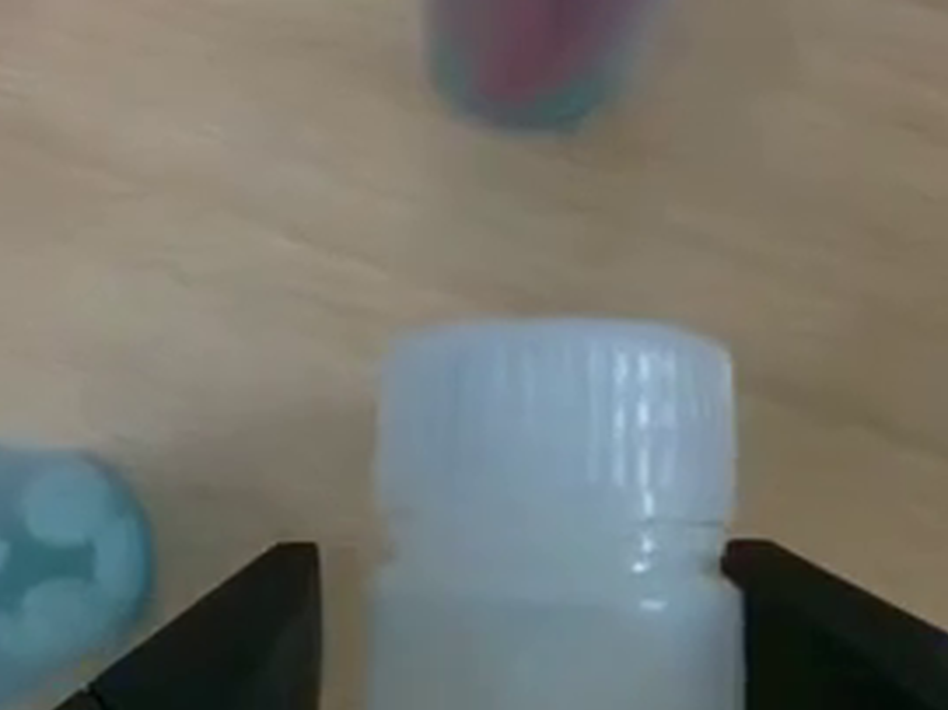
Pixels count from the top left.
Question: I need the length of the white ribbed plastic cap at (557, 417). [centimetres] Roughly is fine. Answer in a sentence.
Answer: The true length of the white ribbed plastic cap at (557, 417), not its pixel size, is 3 cm.

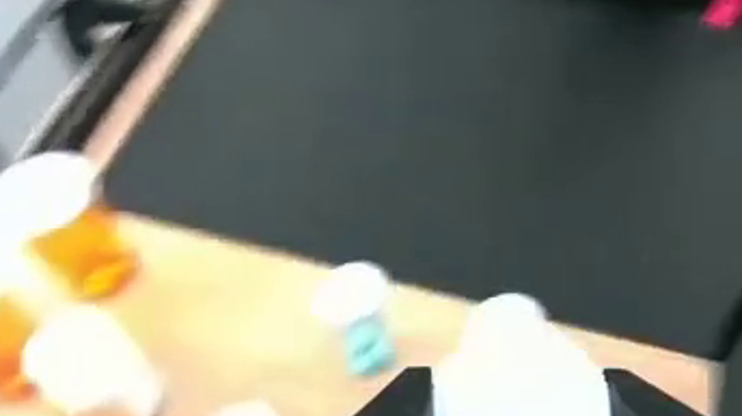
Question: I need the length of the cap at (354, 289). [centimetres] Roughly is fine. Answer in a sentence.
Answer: The true length of the cap at (354, 289), not its pixel size, is 3 cm.

